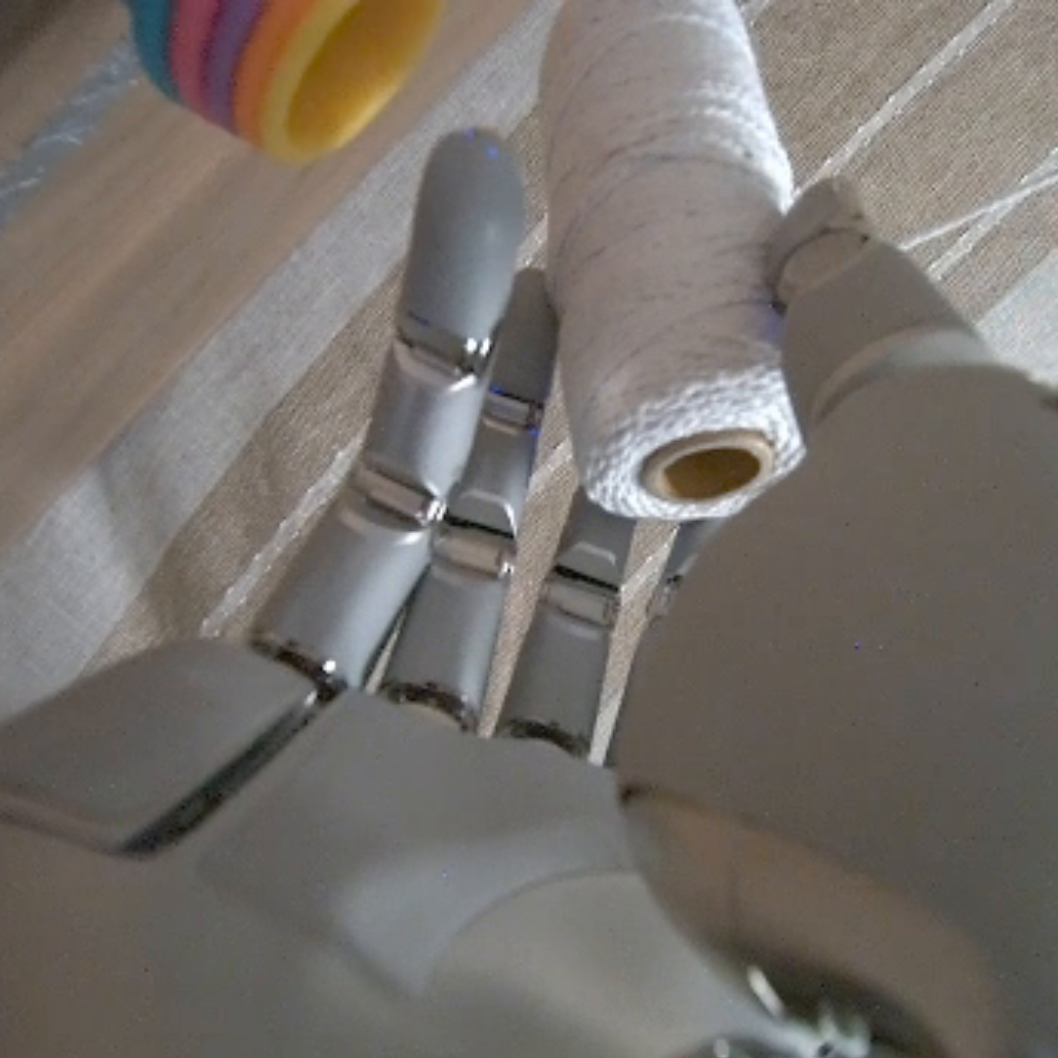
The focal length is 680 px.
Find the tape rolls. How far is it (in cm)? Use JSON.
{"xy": [296, 50], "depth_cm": 12.5}
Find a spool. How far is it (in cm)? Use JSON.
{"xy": [662, 262], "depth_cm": 11.2}
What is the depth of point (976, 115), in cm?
48.8
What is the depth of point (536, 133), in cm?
43.1
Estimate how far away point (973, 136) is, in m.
0.491
